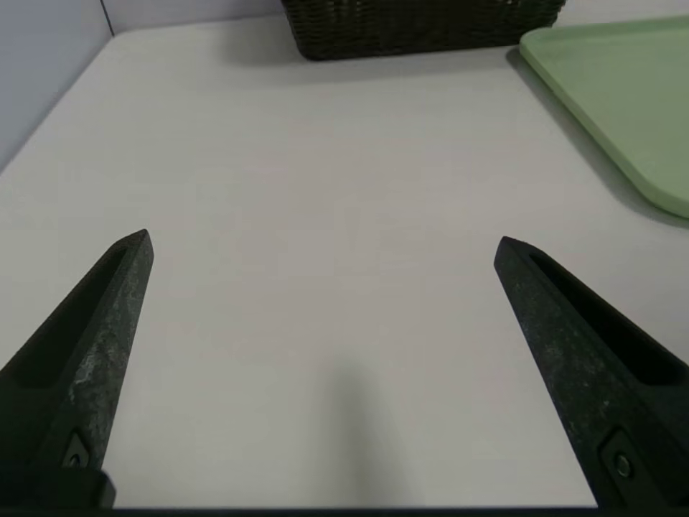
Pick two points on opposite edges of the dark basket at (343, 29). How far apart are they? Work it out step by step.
True span ~ 21.5 cm
Opposite edges: (292, 30), (529, 30)
Span in pixels = 529 - 292 = 237 px
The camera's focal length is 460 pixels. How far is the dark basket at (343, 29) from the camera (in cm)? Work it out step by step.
Depth = focal length * true span / span in pixels = 460 * 21.5 / 237 = 41.7 cm
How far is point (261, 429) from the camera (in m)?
0.187
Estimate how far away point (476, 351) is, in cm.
20.2
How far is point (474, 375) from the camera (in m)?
0.195
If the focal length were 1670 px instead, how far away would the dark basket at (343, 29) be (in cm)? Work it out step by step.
Depth = focal length * true span / span in pixels = 1670 * 21.5 / 237 = 151.5 cm
